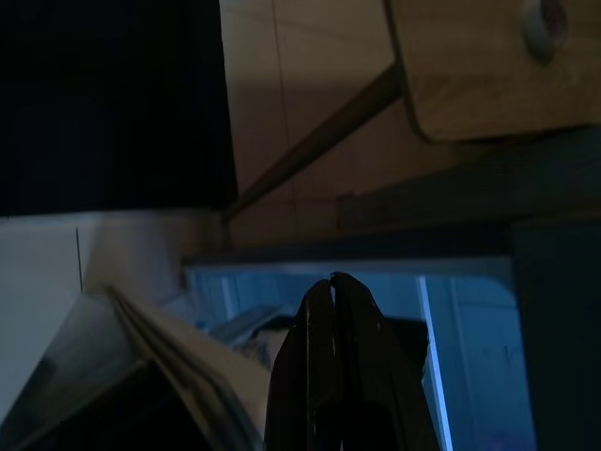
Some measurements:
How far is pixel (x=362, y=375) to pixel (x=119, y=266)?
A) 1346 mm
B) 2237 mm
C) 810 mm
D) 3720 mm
C
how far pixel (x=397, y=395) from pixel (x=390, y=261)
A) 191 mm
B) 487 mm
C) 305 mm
A
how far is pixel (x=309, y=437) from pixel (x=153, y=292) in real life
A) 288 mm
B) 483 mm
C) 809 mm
C
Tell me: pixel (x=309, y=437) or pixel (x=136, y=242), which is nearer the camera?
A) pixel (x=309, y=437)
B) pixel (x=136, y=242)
A
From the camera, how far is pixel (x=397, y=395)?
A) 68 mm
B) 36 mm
A
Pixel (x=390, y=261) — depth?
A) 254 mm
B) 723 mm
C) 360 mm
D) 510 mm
A
